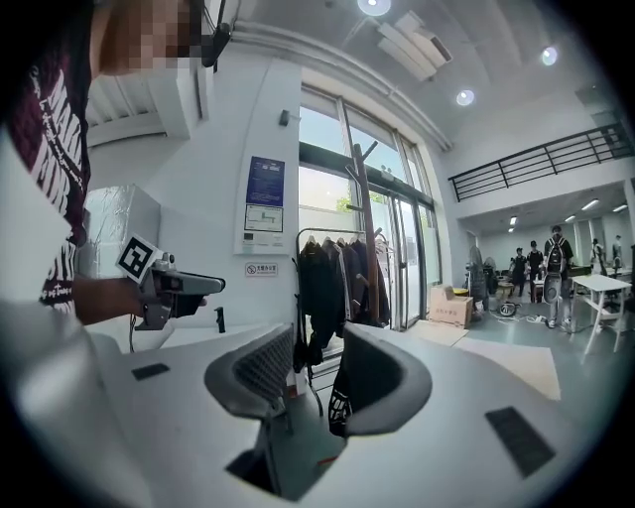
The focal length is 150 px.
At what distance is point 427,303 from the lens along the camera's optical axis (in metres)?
2.551

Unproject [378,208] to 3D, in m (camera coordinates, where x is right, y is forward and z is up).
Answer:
(0.974, 2.226, 0.687)

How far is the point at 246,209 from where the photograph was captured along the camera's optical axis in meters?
1.066

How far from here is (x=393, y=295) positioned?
216.9 centimetres

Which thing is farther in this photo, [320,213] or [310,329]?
[320,213]

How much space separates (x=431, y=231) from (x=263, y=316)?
376.2 cm

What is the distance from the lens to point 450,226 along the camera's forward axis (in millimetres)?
2936

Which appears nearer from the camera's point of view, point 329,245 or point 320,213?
point 329,245

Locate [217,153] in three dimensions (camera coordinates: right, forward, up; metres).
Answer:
(-0.841, 0.995, 0.840)

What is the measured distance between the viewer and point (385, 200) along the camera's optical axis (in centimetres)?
232.5

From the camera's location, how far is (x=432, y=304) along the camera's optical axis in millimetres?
2346

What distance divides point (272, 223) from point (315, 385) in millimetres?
1462

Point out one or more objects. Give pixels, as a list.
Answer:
- backpack [337, 402]

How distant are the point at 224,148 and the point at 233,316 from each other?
138.5cm

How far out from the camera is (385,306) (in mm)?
1102

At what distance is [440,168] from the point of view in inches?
127.16

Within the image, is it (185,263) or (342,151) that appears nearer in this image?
(185,263)

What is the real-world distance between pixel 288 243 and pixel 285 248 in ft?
0.157
